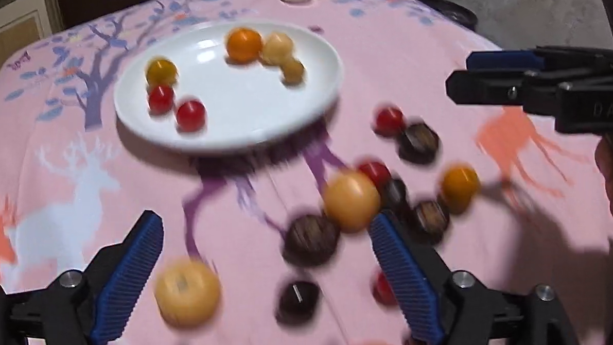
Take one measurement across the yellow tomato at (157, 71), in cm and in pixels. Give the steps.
Real span: about 3.8 cm
Edges: (145, 72), (177, 71)
Span in the image = sqrt((177 - 145)^2 + (72 - 71)^2) = 32 px
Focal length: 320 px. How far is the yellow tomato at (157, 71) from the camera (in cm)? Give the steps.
Depth = focal length * real span / span in the image = 320 * 3.8 / 32 = 38.0 cm
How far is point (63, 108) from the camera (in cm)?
36.2
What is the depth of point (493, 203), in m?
0.228
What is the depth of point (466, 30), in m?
0.473
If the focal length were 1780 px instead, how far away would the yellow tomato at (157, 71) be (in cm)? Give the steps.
Depth = focal length * real span / span in the image = 1780 * 3.8 / 32 = 211.4 cm
